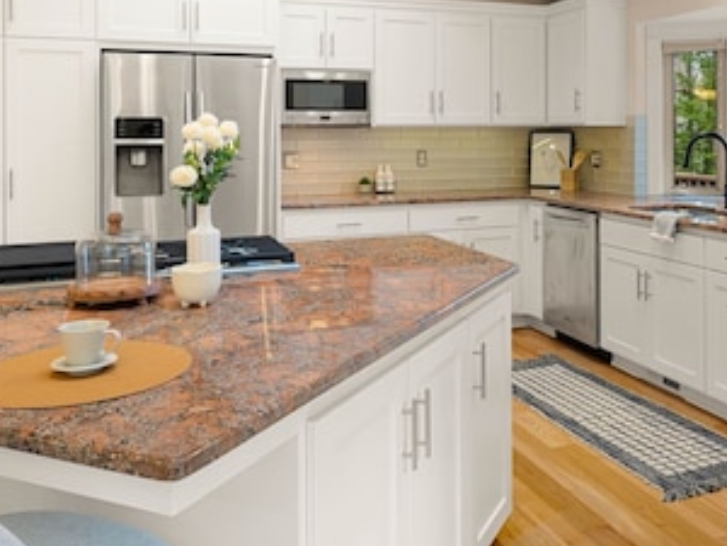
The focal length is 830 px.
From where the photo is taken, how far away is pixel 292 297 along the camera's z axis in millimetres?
2040

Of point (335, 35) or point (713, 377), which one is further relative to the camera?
point (335, 35)

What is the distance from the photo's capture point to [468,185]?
19.5ft

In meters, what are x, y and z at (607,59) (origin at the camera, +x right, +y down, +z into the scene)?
(1.58, -1.38, 5.19)

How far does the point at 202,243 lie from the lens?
2142 mm

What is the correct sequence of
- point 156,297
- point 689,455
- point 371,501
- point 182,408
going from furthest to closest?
point 689,455 > point 156,297 > point 371,501 > point 182,408

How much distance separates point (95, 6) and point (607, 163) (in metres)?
3.32

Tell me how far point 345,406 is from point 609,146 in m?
4.46

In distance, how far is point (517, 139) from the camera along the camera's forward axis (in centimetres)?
603

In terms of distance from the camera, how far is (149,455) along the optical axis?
1077mm

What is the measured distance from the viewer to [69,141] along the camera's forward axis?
4382 mm

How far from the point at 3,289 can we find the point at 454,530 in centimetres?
131

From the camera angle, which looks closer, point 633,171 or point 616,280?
point 616,280

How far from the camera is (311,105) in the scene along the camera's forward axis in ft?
17.0

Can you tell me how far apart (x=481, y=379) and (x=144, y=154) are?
272cm

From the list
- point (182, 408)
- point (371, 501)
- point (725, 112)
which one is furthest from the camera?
point (725, 112)

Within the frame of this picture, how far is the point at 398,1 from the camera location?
5.28 metres

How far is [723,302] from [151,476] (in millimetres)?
3057

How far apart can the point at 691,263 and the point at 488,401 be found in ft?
5.94

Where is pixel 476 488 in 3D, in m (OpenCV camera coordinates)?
(0.31, 0.59, 2.31)

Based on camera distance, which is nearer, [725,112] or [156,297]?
[156,297]

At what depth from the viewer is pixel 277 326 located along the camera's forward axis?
5.72ft

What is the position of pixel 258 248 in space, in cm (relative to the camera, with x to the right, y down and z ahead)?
(-31, -8, 257)
